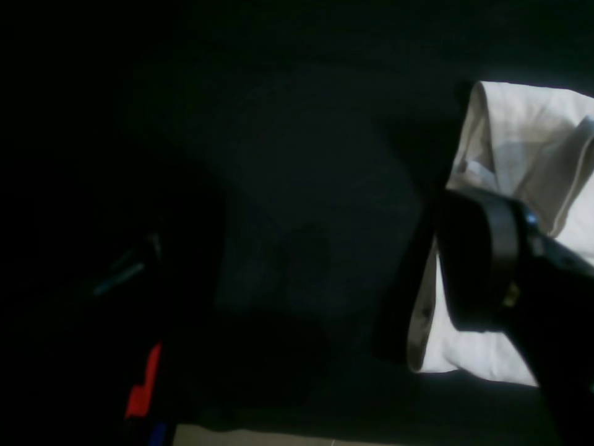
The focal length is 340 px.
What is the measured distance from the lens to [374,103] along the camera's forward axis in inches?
7.59

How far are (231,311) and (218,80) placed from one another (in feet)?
0.452

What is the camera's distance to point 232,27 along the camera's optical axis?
0.196m

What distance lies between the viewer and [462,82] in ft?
0.612

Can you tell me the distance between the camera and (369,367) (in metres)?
0.209

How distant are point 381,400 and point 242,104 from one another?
0.663 ft

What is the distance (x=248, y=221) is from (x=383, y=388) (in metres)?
0.136

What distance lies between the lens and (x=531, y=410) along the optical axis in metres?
0.202

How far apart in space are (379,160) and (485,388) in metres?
0.162

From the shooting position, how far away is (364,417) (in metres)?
0.213

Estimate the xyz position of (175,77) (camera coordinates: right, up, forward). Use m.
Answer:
(-0.068, 0.083, 0.202)

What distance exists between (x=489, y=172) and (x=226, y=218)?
0.518 ft

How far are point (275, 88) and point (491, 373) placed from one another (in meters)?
0.218

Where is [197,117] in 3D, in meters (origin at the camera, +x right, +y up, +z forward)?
(-0.057, 0.061, 0.204)

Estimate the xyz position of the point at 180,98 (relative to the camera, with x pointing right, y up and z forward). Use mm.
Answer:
(-66, 72, 203)

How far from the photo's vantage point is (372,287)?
204 millimetres

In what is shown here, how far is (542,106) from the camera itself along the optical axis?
6.98 inches

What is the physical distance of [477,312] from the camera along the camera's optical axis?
0.073 metres
